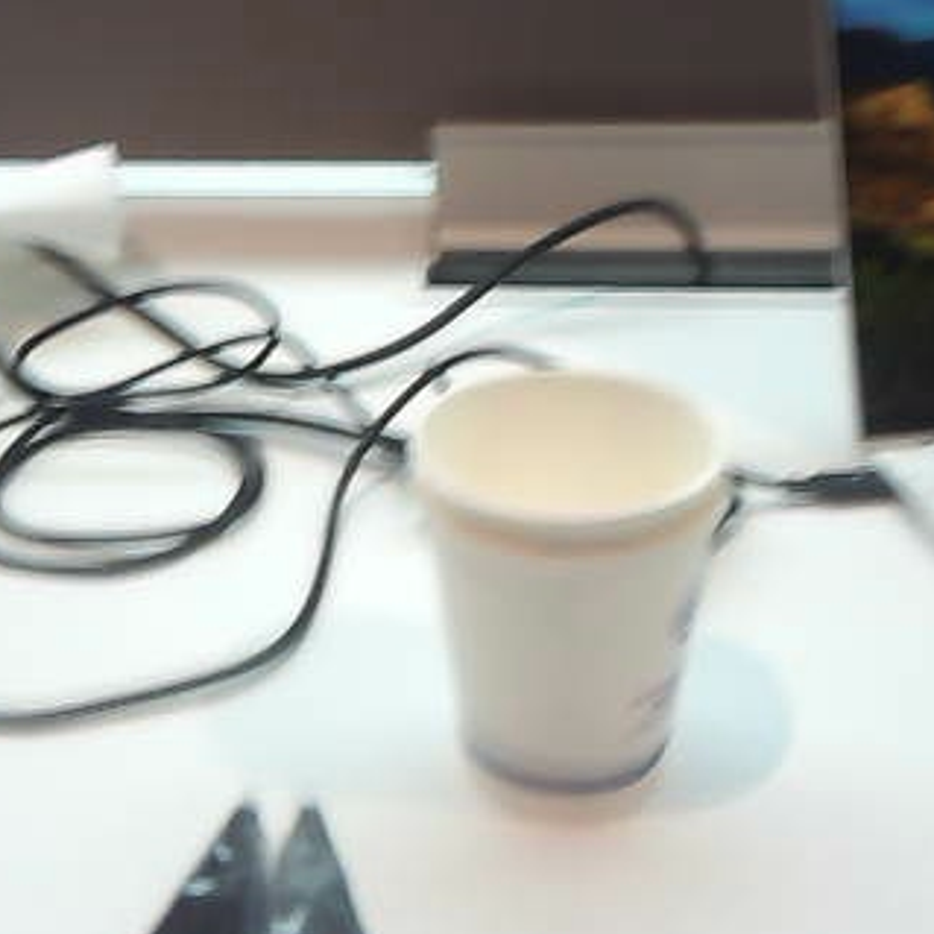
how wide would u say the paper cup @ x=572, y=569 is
approximately 6.4 centimetres
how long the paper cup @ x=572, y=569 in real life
approximately 10.1 centimetres
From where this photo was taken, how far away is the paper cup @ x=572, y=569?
approximately 28.4 centimetres
